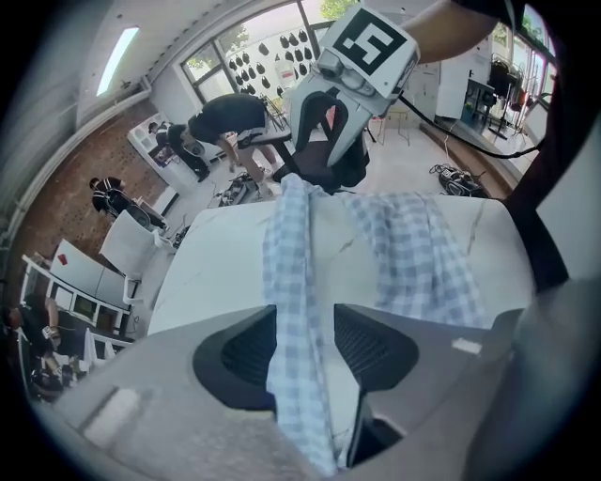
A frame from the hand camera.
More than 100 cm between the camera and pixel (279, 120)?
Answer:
Yep
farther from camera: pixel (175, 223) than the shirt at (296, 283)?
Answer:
Yep
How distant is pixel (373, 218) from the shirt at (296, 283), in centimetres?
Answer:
13.8
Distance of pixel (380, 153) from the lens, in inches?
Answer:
58.8
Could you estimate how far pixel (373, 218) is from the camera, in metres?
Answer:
0.189
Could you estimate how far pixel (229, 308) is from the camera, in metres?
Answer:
0.173
